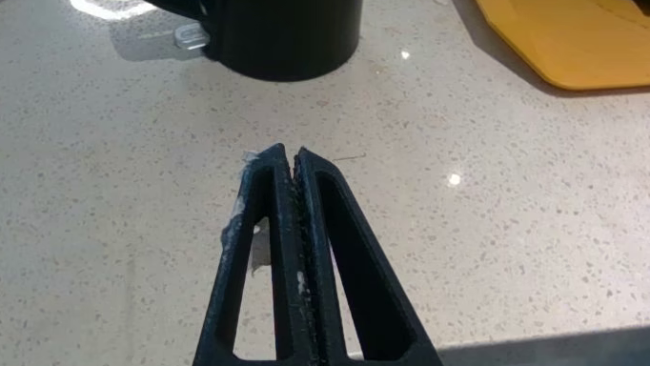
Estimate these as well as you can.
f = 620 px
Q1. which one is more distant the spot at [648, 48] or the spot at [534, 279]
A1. spot at [648, 48]

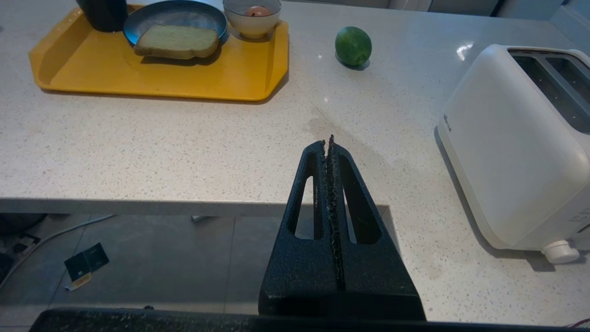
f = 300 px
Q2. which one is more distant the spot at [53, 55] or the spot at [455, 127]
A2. spot at [53, 55]

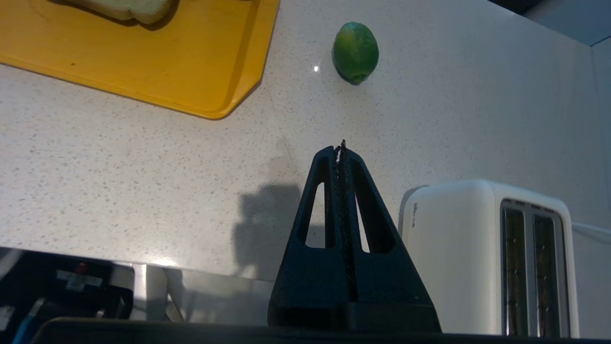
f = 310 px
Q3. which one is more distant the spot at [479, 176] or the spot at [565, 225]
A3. spot at [479, 176]

